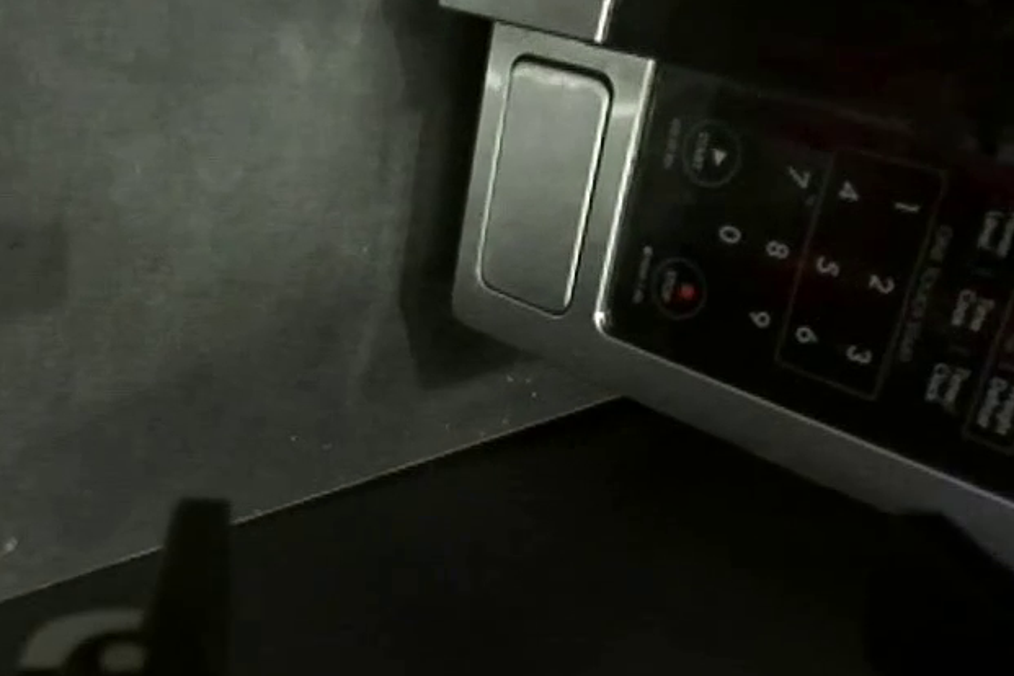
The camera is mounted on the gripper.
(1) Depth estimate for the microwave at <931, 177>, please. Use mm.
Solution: About 267 mm
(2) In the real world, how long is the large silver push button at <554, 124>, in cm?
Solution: About 6.5 cm
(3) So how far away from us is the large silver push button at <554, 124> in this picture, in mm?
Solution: About 329 mm
